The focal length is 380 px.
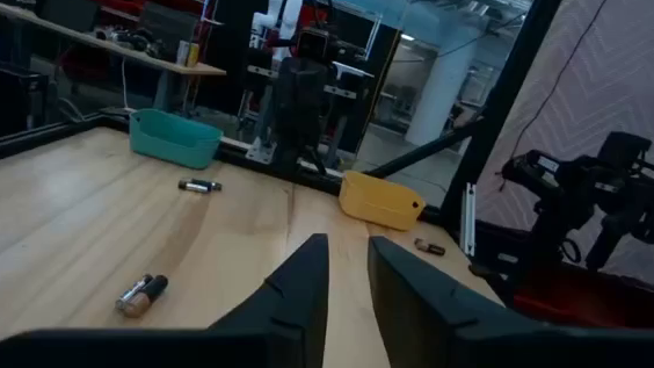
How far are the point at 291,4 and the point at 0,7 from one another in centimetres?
190.6

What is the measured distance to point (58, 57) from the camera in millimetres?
2726

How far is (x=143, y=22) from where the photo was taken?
2501mm

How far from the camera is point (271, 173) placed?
75.7cm

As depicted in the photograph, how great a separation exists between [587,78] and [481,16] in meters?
3.198

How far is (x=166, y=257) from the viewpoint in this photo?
392 millimetres

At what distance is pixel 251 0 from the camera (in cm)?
288.4

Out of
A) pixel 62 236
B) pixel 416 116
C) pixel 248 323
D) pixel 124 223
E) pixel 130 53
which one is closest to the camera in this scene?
pixel 248 323

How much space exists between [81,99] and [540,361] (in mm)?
3523

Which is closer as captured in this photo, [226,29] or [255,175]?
[255,175]

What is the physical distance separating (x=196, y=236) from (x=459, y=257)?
0.461m

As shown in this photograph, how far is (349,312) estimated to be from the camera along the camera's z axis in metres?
0.411

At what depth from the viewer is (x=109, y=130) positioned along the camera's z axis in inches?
27.05

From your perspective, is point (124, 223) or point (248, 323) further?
point (124, 223)

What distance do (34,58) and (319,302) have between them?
3.619 metres

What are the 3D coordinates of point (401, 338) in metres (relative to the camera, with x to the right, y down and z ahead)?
(0.016, 0.032, 0.079)

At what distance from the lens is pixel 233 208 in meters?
0.554

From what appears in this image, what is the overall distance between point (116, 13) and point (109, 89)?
0.591 metres

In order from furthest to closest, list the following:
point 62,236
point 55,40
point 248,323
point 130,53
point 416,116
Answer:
point 416,116 > point 55,40 > point 130,53 > point 62,236 > point 248,323

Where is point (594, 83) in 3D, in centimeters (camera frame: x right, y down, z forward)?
(54.1, -20.5, 77.7)

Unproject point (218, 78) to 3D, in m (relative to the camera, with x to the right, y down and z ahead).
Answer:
(-0.875, -0.850, 2.989)

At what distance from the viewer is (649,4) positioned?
739 millimetres

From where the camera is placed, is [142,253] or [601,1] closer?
[142,253]
